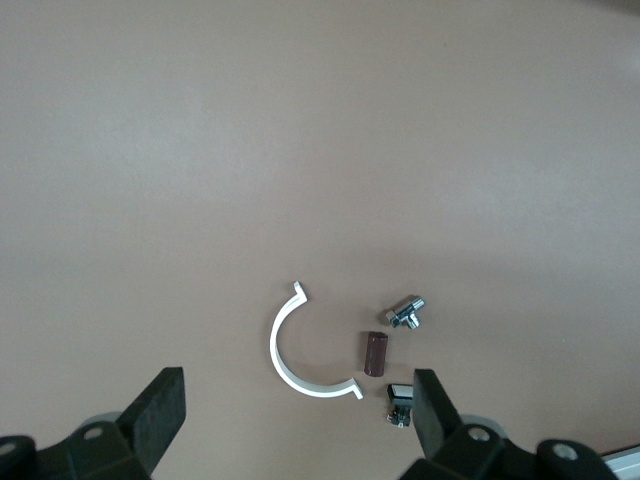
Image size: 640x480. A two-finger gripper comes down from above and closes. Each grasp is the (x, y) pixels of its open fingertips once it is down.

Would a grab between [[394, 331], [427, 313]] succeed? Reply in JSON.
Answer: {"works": true}

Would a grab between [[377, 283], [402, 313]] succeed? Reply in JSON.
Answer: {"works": false, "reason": "finger_hits_object"}

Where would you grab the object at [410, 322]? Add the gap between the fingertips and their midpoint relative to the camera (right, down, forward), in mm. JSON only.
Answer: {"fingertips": [[398, 298], [416, 329]], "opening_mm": 58, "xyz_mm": [128, 106, 588]}

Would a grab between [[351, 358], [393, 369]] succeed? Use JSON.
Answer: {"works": true}

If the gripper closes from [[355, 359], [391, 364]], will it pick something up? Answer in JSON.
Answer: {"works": true}

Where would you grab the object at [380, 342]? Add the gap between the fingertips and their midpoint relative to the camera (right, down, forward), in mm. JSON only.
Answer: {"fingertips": [[358, 349], [389, 354]], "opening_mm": 48, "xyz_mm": [78, 164, 591]}

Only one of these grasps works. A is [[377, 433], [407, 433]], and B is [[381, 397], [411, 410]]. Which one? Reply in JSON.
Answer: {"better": "B", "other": "misses"}

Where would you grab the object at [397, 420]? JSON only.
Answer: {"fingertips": [[383, 404], [411, 403]]}

